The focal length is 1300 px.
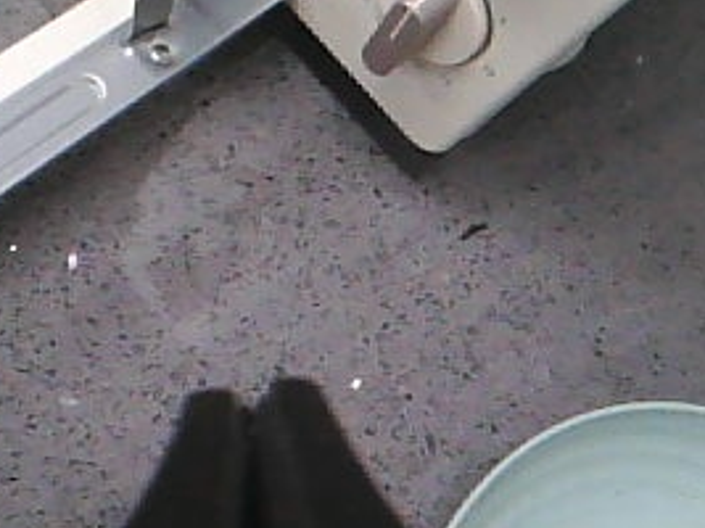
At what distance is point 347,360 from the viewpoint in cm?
38.8

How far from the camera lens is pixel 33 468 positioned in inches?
13.43

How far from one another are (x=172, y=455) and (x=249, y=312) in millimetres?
281

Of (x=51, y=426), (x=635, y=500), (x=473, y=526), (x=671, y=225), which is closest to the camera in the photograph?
(x=51, y=426)

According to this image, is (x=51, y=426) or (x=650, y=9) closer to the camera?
(x=51, y=426)

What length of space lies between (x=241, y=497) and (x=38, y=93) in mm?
263

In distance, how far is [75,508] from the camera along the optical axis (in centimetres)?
34.3

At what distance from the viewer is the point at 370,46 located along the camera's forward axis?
35.1 cm

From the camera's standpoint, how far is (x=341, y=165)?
16.09 inches

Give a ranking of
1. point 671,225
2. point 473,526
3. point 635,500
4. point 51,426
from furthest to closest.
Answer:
point 671,225
point 635,500
point 473,526
point 51,426

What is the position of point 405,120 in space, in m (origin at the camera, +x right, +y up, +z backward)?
(0.016, 0.042, -0.384)

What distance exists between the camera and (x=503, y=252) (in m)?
0.422

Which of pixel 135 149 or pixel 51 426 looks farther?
pixel 135 149

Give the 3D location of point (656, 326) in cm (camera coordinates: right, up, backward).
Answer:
(9.8, -1.9, -43.7)

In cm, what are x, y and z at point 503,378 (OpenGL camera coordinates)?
(4.5, -3.4, -40.8)

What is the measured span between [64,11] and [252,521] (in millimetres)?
315

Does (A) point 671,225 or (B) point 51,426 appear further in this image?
(A) point 671,225

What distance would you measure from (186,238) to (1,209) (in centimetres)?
5.4

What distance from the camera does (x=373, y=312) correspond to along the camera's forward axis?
1.301ft

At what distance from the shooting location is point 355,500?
93 mm

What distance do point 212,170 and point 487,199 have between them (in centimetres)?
9.4

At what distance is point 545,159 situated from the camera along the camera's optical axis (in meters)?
0.442

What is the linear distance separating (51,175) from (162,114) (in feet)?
0.134
